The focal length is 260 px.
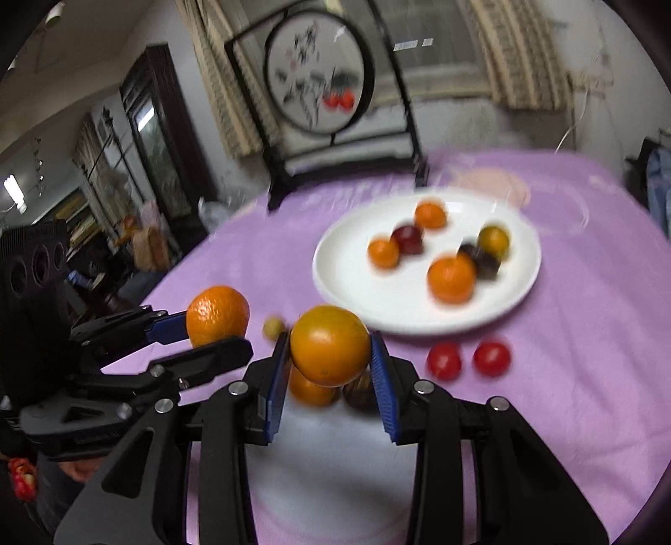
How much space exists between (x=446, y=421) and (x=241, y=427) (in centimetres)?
6.2

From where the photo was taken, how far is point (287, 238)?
0.43 m

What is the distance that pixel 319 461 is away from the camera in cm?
15.2

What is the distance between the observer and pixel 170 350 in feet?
0.97

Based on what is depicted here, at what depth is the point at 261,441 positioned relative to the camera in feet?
0.22

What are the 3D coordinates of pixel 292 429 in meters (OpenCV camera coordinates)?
(-0.033, 0.126, 0.180)

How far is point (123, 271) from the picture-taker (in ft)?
9.73

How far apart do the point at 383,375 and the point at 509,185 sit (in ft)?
1.36

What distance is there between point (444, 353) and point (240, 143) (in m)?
1.20

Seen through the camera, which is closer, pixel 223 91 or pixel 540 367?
pixel 540 367

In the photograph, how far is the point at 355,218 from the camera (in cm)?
35.8

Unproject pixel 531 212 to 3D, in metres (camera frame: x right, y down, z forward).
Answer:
(0.281, -0.087, 0.277)

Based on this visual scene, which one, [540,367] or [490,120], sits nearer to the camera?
[540,367]

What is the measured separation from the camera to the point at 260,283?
359 mm

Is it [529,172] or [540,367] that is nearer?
[540,367]

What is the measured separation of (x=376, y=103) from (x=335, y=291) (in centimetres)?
100.4

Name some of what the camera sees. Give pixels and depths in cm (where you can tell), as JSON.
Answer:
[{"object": "white plate", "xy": [344, 289], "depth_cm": 27.6}, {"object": "desk", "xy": [587, 356]}]

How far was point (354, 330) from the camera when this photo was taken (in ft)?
0.36
